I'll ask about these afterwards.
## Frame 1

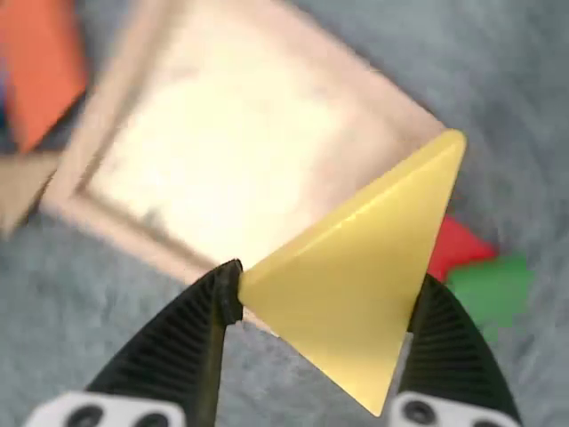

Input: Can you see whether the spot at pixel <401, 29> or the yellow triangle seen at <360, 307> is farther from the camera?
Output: the spot at pixel <401, 29>
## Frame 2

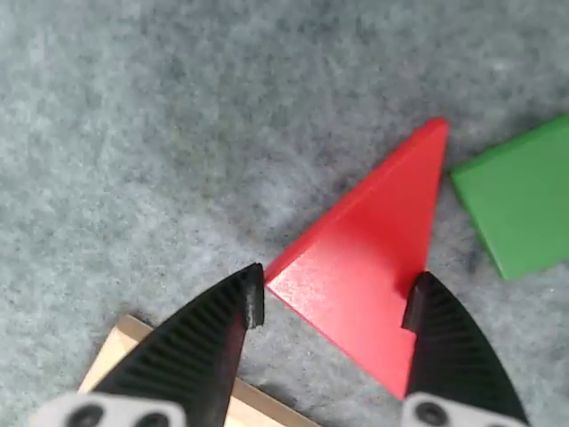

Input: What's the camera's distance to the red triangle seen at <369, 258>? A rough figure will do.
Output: about 0.11 metres
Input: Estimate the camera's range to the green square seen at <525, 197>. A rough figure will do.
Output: about 0.11 metres
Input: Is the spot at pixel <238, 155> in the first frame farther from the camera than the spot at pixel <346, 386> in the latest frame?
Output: yep
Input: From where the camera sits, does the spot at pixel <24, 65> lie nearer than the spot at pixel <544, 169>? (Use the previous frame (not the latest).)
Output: yep
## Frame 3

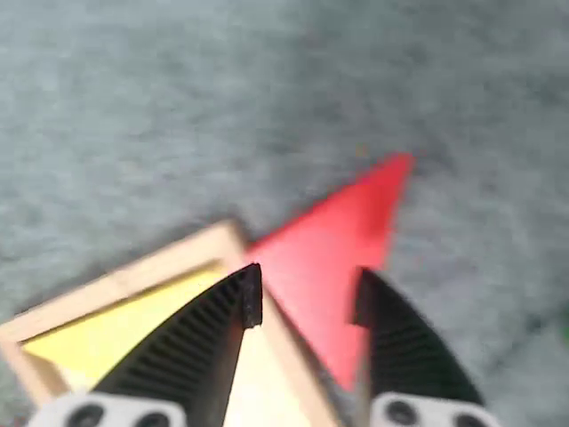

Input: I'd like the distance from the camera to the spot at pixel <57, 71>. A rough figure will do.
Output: about 0.16 metres
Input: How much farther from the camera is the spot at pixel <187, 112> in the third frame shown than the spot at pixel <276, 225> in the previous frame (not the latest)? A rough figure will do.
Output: 0.02 metres
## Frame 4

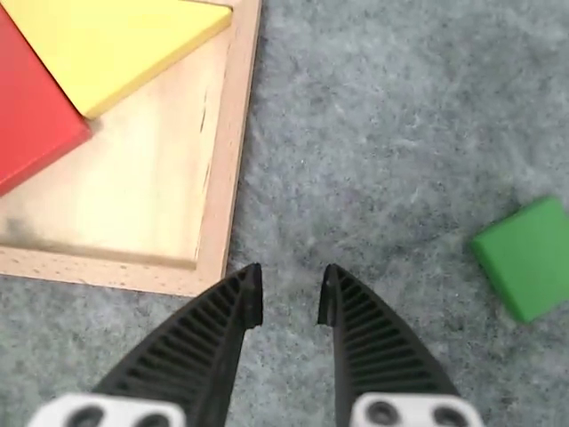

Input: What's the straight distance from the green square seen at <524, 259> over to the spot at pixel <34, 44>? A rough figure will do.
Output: about 0.21 metres
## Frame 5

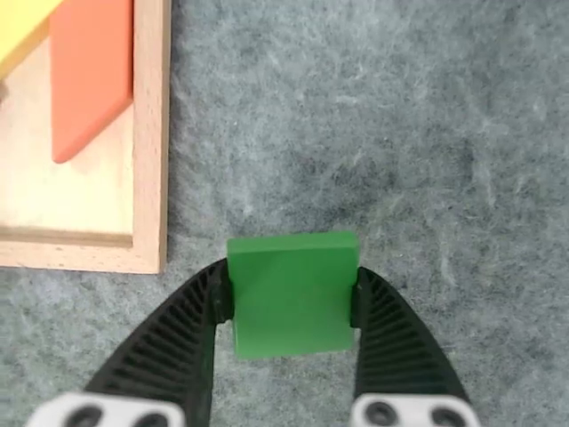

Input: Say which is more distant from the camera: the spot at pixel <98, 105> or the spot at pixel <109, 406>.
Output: the spot at pixel <98, 105>
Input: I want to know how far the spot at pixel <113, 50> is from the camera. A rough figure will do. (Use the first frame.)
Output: about 0.17 metres
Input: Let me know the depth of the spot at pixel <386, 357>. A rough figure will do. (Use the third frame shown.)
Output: about 0.09 metres
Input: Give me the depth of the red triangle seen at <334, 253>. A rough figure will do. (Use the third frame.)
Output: about 0.15 metres
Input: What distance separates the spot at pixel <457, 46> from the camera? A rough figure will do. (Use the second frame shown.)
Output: about 0.10 metres
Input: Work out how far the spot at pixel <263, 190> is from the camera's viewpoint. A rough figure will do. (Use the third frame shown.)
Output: about 0.16 metres
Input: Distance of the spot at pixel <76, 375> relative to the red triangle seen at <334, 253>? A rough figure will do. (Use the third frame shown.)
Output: about 0.14 metres
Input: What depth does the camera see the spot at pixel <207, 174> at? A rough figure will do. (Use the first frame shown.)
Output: about 0.18 metres
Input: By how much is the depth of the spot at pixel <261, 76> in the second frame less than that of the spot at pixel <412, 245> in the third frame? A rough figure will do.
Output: 0.04 metres
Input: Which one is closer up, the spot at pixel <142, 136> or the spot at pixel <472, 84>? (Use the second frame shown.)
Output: the spot at pixel <472, 84>
